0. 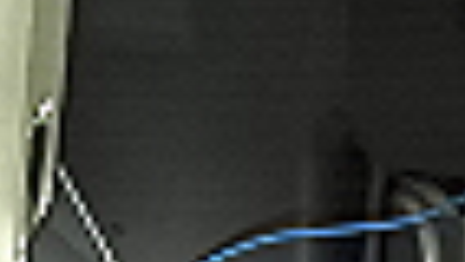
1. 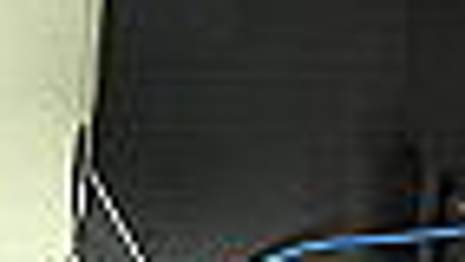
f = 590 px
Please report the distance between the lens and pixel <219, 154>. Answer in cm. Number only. 41.8
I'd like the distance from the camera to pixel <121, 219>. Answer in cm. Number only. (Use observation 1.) 40.0
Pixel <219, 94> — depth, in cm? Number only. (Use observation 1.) 42.8
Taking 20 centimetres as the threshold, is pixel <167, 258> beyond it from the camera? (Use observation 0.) Yep.
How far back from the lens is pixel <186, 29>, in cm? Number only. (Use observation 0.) 45.8
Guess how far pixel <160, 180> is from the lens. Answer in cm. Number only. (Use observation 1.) 41.0
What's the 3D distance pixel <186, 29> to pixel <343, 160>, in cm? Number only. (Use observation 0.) 15.5
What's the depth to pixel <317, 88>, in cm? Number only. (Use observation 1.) 43.7
